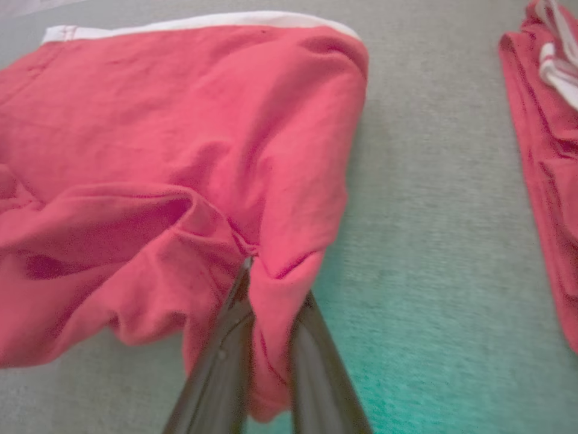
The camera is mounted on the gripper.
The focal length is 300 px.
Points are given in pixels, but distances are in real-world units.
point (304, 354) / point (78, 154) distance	0.102 m
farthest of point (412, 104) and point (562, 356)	point (412, 104)
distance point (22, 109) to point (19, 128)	0.009 m
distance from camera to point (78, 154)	0.102 m
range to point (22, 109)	0.105 m
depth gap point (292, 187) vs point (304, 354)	0.026 m
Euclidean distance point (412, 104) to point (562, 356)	0.124 m
